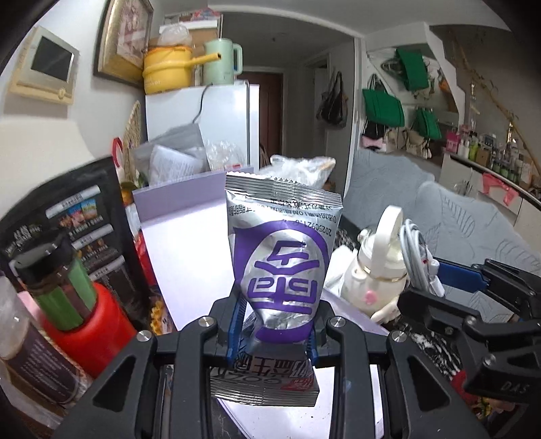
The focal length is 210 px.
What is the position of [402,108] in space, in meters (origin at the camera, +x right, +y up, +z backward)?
(1.435, 1.297, -1.611)

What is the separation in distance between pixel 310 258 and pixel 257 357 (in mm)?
47

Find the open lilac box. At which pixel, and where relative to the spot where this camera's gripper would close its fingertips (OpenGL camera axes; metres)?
(189, 257), offset (-0.115, -0.007, -0.153)

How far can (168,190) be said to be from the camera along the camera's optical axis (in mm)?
301

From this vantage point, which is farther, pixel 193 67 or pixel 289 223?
pixel 193 67

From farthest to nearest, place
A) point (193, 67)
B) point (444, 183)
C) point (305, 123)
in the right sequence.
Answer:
point (305, 123) → point (444, 183) → point (193, 67)

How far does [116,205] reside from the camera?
0.22 meters

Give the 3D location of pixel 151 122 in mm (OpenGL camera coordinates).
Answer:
(-502, 455, -699)

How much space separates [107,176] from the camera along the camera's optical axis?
0.20 m

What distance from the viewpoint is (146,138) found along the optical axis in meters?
0.74

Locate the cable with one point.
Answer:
(417, 252)

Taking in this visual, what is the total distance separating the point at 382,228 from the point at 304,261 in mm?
179

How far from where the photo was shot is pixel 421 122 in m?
1.58

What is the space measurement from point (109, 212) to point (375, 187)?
890mm

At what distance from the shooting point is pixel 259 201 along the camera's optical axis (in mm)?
100

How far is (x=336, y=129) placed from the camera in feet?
6.60

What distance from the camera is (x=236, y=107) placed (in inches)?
30.79

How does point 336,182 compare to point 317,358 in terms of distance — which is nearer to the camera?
point 317,358

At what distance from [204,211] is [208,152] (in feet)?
1.10

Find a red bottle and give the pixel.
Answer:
(88, 328)
